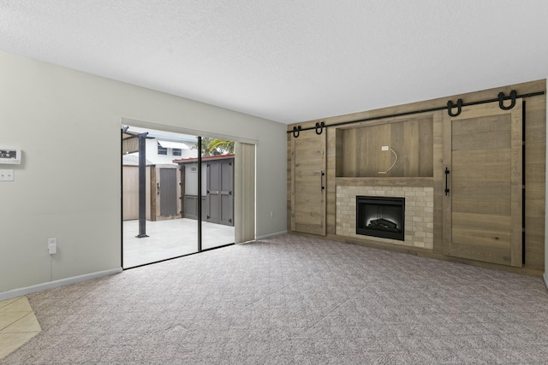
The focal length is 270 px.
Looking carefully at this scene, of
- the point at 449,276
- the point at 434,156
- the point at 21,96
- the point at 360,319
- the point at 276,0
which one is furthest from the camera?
the point at 434,156

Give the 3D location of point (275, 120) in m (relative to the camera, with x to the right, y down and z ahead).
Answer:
(0.03, -1.31, 5.75)

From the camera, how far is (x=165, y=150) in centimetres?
1281

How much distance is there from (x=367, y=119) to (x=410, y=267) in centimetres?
263

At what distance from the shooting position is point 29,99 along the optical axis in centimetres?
289

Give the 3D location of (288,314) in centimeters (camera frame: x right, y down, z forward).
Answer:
(13, 117, 244)

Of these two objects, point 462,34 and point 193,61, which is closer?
point 462,34

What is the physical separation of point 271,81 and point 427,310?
3050 millimetres

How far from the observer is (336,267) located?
3.74 metres

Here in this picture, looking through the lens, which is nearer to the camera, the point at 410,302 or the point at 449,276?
the point at 410,302

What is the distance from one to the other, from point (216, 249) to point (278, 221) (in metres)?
1.66

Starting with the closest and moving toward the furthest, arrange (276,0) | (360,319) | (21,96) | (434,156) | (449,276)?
(276,0) < (360,319) < (21,96) < (449,276) < (434,156)

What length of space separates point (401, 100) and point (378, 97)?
17.9 inches

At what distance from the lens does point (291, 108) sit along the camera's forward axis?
15.7 feet

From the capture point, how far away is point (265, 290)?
298 centimetres

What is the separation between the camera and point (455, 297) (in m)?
2.80

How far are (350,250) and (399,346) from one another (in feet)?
8.94

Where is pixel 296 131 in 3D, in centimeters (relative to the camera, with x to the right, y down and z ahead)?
(50, -112, 600)

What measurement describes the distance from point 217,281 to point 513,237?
12.5ft

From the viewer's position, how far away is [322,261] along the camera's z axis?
4055 mm

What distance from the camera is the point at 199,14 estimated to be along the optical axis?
6.94 ft

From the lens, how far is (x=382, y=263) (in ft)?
13.0

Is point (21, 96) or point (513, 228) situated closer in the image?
point (21, 96)
